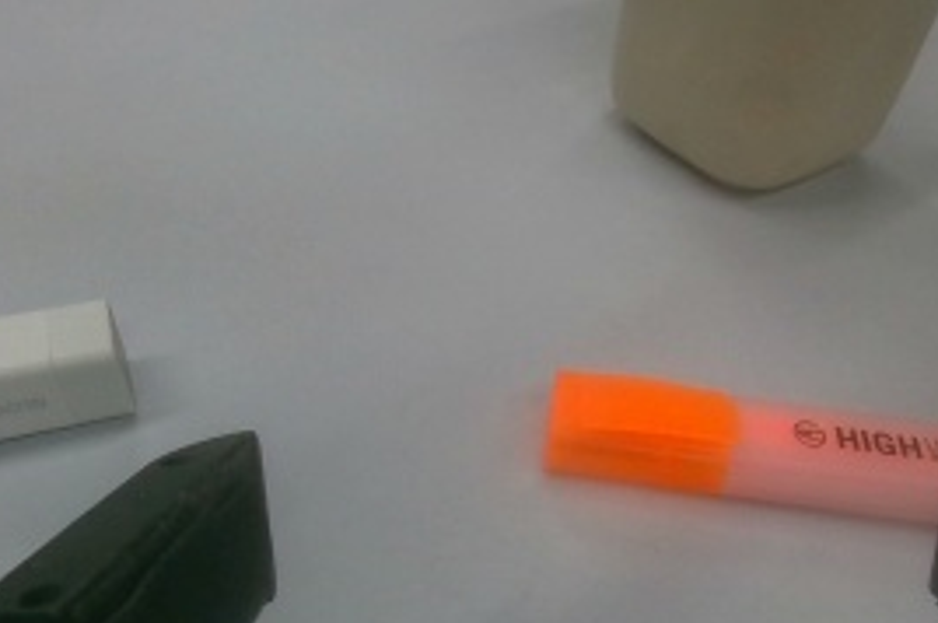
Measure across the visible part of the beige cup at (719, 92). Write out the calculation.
Real span ≈ 9.3 cm
Edges: (617, 92), (897, 92)
Span in pixels = 897 - 617 = 280 px
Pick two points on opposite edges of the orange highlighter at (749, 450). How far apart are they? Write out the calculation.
Real span ≈ 2.0 cm
Edges: (743, 495), (756, 405)
Span in pixels = √((756 - 743)² + (495 - 405)²) = 91 px
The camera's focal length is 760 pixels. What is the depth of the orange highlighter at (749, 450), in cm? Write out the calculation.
Depth = focal length × real span / span in pixels = 760 × 2.0 / 91 = 16.7 cm
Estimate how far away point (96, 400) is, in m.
0.162
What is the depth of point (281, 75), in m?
0.281
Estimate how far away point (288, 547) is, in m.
0.152
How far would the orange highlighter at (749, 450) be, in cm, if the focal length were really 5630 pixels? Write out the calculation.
Depth = focal length × real span / span in pixels = 5630 × 2.0 / 91 = 123.7 cm
